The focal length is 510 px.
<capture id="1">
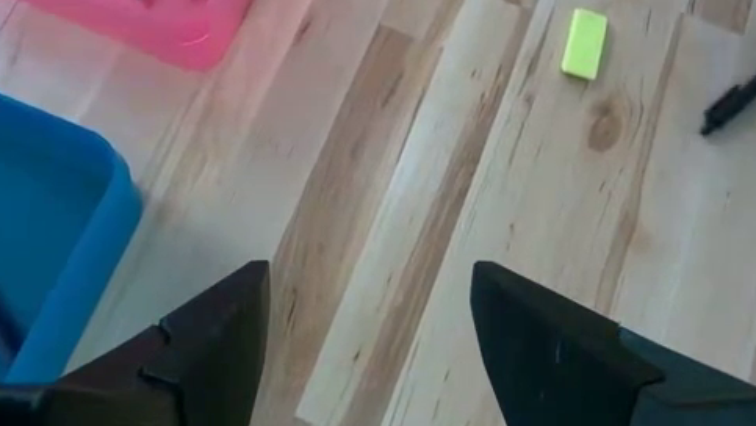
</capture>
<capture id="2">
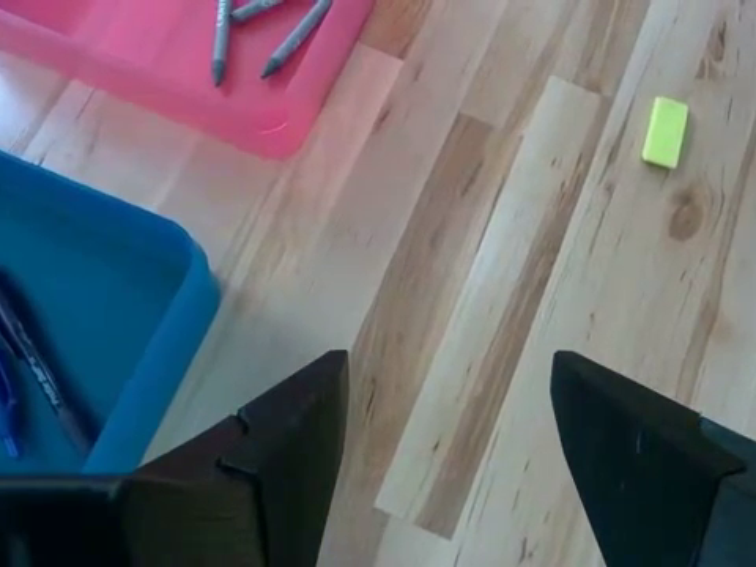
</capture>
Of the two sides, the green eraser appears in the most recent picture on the right.
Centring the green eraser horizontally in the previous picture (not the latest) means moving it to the left.
